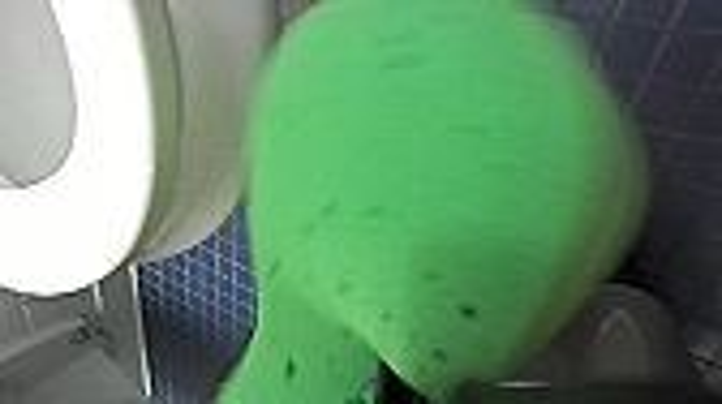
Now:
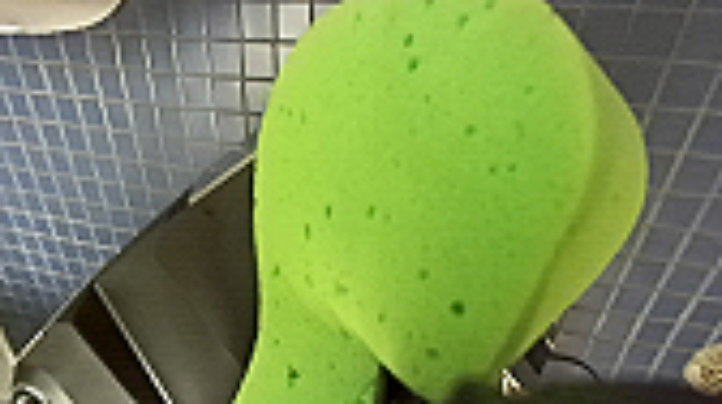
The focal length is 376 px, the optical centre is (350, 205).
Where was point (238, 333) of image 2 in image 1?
out of view
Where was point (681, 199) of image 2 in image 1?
out of view
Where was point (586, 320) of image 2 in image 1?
out of view
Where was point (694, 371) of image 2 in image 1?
out of view
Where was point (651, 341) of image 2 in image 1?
out of view
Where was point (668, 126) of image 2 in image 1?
out of view
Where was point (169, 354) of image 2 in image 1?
out of view
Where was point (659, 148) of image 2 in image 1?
out of view
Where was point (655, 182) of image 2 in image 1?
out of view
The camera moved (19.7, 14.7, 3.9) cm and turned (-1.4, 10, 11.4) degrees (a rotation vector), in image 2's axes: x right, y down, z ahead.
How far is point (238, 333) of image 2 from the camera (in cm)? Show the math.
Match in image 1: out of view, so can't triangulate
Depth ≈ 35.6 cm
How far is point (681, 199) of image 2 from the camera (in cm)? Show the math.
Match in image 1: out of view, so can't triangulate
Depth ≈ 47.8 cm
